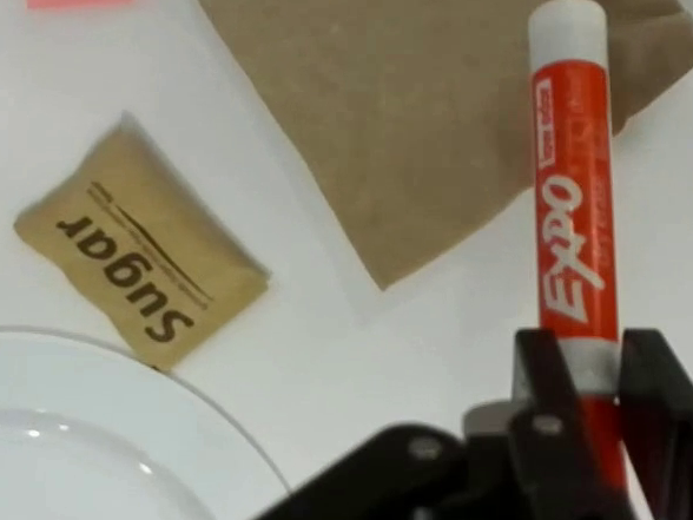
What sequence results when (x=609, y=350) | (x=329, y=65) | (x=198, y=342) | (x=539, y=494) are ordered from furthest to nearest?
(x=198, y=342), (x=329, y=65), (x=609, y=350), (x=539, y=494)

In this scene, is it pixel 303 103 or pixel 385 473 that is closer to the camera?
pixel 385 473

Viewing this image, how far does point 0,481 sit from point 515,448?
8.44 inches

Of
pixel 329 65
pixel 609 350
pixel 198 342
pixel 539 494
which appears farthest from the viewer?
pixel 198 342

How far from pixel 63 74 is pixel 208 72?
1.62 inches

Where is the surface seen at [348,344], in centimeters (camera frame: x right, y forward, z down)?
(0.1, 25.4, 2.5)

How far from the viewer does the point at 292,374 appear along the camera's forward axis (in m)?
0.259

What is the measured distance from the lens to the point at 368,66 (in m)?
0.235

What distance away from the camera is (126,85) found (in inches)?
9.77

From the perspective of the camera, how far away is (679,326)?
9.29 inches

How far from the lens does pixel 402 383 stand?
253mm

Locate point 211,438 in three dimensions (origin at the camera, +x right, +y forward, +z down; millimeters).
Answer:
(-41, 267, 54)

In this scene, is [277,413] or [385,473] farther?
[277,413]

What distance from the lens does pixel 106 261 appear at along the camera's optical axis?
0.853 feet

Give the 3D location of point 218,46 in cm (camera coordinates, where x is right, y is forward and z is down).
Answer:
(-3.4, 24.2, -5.8)

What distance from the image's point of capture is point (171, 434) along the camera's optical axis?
0.269m

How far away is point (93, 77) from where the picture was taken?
0.818 feet

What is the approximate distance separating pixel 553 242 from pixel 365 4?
9.6cm

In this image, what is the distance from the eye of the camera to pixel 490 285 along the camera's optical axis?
0.797 ft

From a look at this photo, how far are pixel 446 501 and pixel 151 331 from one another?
0.164 meters

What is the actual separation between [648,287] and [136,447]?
16.1 cm

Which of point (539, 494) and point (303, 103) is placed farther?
point (303, 103)
